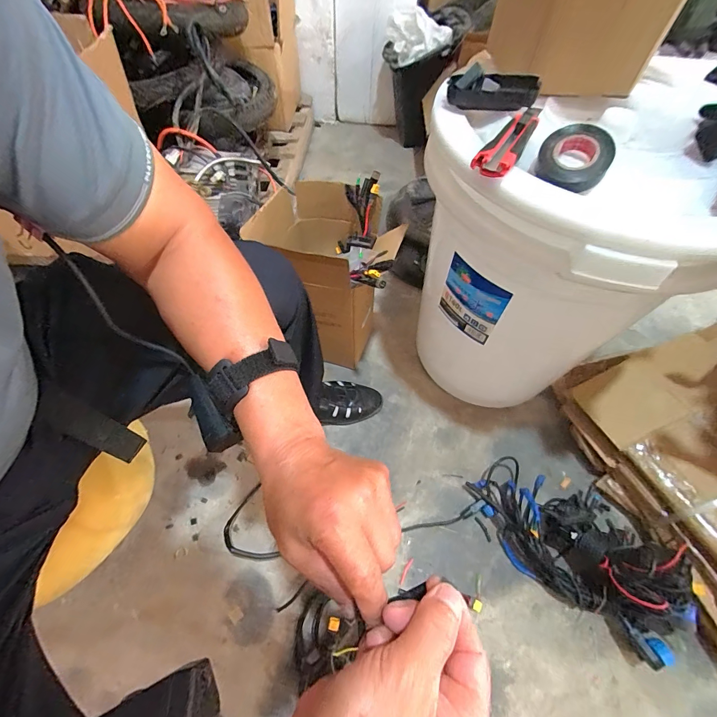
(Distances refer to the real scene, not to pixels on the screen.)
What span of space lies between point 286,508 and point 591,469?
29.45 inches

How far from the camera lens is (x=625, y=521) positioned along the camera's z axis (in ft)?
2.22

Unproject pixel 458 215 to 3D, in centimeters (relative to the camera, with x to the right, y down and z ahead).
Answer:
(13.0, -18.7, 45.4)

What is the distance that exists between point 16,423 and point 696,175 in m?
0.69

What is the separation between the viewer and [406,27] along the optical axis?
1.14 m

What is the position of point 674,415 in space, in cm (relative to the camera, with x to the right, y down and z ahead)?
(58.9, 10.7, 64.7)

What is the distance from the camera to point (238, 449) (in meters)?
0.75

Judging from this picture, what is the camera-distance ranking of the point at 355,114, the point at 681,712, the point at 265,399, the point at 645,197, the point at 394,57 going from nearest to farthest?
the point at 265,399, the point at 645,197, the point at 681,712, the point at 394,57, the point at 355,114

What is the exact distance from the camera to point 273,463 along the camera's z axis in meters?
0.25

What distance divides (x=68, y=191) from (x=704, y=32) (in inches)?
88.43

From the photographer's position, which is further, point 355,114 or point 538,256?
point 355,114

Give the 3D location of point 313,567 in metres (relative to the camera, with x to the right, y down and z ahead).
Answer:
(-0.030, 0.138, 0.229)

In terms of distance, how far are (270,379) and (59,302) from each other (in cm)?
23.6

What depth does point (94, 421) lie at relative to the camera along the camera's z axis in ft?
1.17

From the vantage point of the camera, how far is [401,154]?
1407mm

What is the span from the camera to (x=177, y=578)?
62.3cm

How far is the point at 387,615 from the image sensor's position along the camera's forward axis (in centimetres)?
20.8

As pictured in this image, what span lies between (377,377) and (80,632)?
0.71 m

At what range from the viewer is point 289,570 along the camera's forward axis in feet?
2.07

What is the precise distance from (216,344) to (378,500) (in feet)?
0.57

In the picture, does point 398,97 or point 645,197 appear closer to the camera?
point 645,197

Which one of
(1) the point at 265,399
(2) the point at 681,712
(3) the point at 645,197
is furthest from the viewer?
(2) the point at 681,712

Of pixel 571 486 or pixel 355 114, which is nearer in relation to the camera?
pixel 571 486
